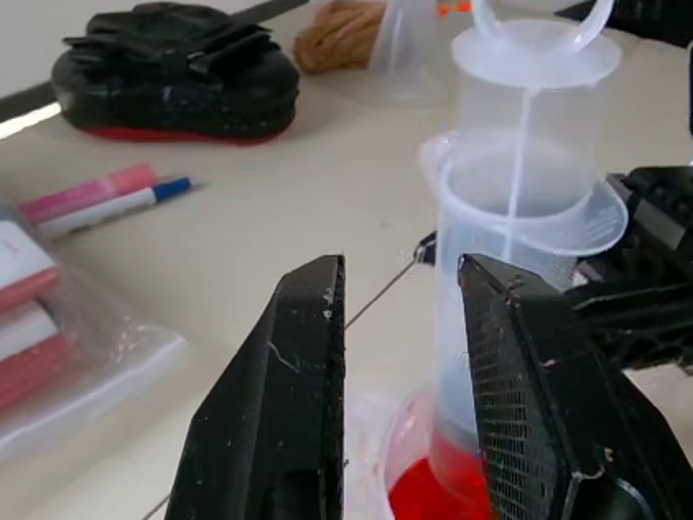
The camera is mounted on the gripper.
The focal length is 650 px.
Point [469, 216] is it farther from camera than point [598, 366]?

yes

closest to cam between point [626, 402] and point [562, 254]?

point [626, 402]

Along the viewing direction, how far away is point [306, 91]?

65 centimetres

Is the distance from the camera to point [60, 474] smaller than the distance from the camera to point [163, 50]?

yes

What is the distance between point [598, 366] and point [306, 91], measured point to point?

61 centimetres

